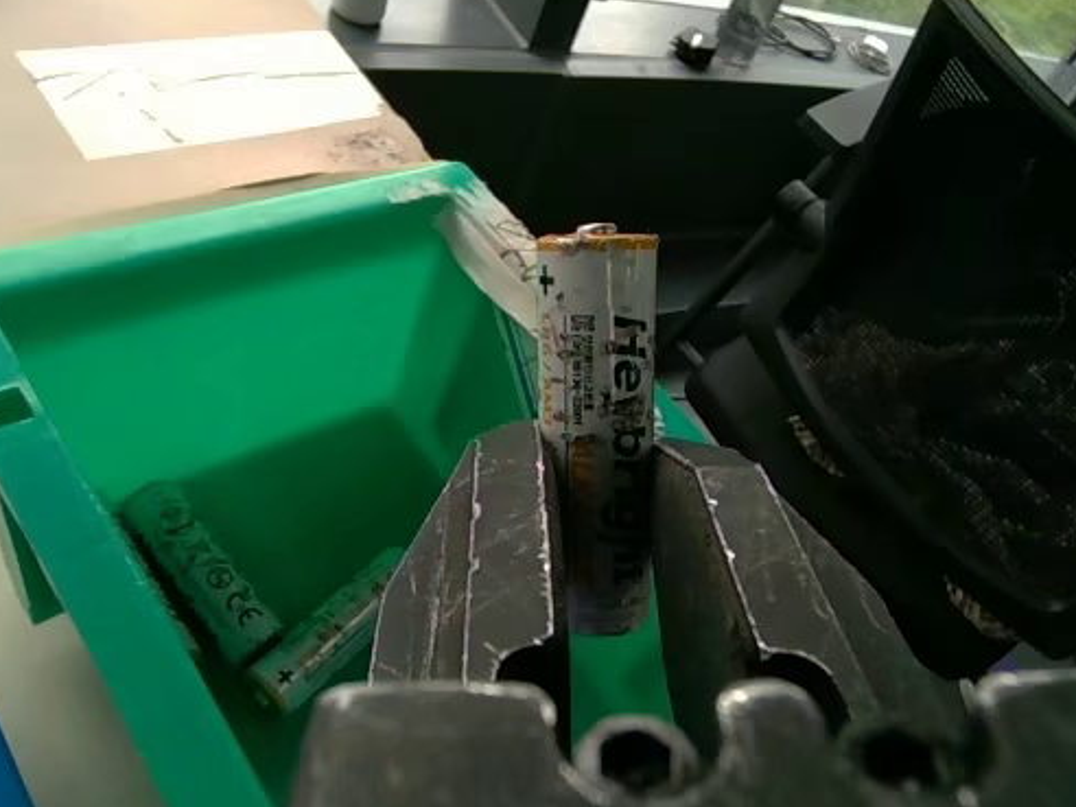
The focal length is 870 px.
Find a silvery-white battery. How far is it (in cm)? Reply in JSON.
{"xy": [595, 272], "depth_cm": 9.3}
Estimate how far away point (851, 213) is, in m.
0.830
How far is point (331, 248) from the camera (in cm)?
21.5
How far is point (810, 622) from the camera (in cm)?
6.5
